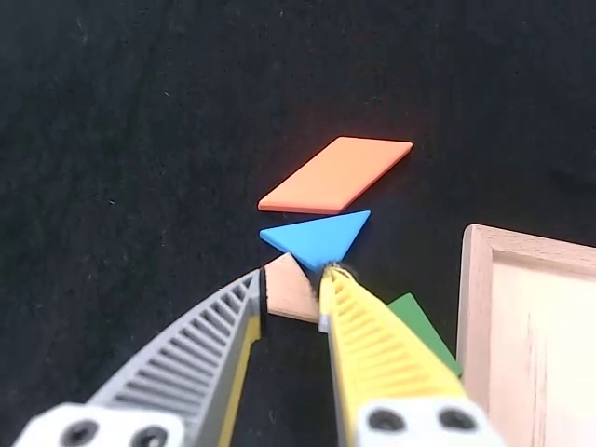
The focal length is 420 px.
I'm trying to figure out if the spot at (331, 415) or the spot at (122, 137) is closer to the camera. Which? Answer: The spot at (331, 415)
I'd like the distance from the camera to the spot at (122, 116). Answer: 189mm
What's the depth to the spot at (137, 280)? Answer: 165mm
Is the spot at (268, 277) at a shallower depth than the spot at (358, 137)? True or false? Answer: True
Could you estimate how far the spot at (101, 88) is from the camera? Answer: 193mm
